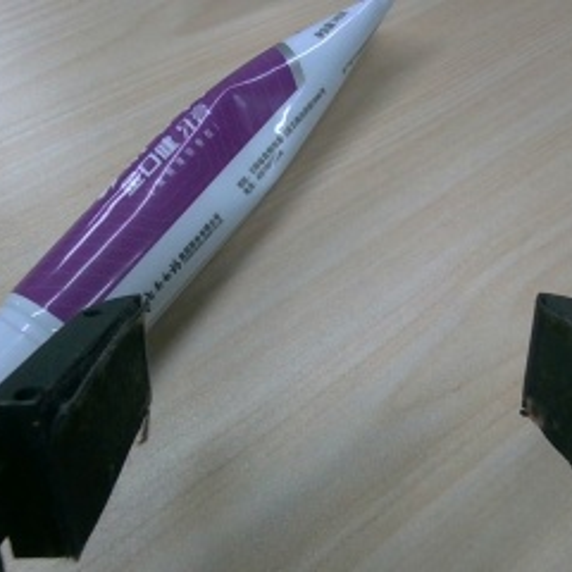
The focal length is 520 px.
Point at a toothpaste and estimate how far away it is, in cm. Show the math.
Position in the image: (139, 244)
Edges: (136, 161), (223, 242)
Apparent size = √((223 − 136)² + (242 − 161)²) = 119 px
Actual size ≈ 3.1 cm
Distance = focal length × actual size ÷ apparent size = 520 × 3.1 ÷ 119 = 13.5 cm
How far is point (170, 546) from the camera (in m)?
0.113
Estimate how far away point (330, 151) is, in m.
0.180
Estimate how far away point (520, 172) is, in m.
0.174
